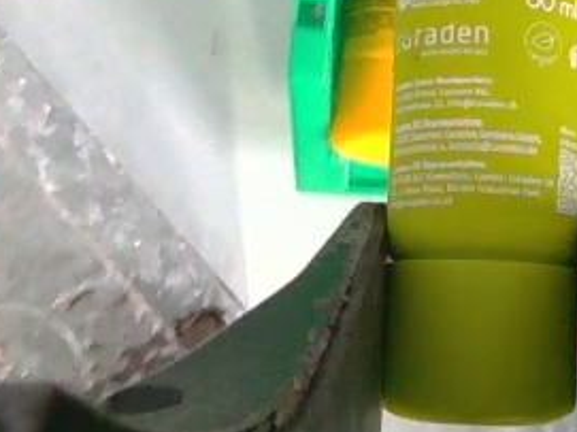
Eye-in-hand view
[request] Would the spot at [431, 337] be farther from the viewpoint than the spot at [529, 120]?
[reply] No.
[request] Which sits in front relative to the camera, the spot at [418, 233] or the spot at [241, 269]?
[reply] The spot at [418, 233] is the nearer one.
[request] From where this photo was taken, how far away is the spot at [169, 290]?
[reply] I'd say 12.6 inches.
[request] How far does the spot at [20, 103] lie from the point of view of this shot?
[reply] Looks like 12.3 inches.
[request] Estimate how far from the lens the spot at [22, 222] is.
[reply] Roughly 10.3 inches from the viewpoint.
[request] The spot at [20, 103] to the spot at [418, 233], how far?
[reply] My estimate is 8.2 inches.
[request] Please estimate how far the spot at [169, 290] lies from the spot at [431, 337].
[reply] It's about 9.3 inches.
